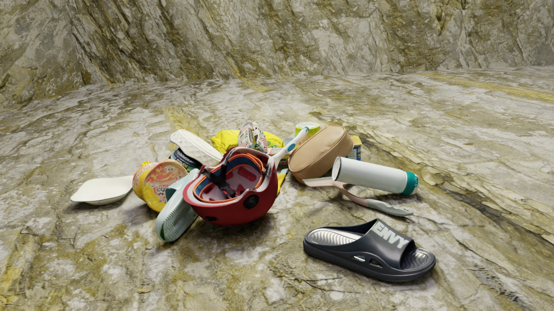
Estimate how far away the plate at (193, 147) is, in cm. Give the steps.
Edge pixels: (172, 133), (219, 162)
Physical size across the view ≈ 17.6 cm
Size in the image = √((219 − 172)² + (162 − 133)²) = 55 px
Focal length ≈ 400 px
Distance from the camera = focal length × physical size ÷ size in the image = 400 × 17.6 ÷ 55 = 128.0 cm
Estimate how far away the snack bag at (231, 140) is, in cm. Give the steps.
Edge pixels: (213, 146), (281, 139)
Physical size across the view ≈ 24.2 cm
Size in the image = √((281 − 213)² + (146 − 139)²) = 68 px
Distance from the camera = focal length × physical size ÷ size in the image = 400 × 24.2 ÷ 68 = 142.4 cm
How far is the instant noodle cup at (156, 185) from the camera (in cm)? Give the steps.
Edge pixels: (175, 160), (145, 202)
Physical size across the view ≈ 14.2 cm
Size in the image = √((175 − 145)² + (202 − 160)²) = 52 px
Distance from the camera = focal length × physical size ÷ size in the image = 400 × 14.2 ÷ 52 = 109.2 cm
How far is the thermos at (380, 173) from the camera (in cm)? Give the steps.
Edge pixels: (332, 167), (417, 185)
Physical size across the view ≈ 23.0 cm
Size in the image = √((417 − 332)² + (185 − 167)²) = 87 px
Distance from the camera = focal length × physical size ÷ size in the image = 400 × 23.0 ÷ 87 = 105.7 cm
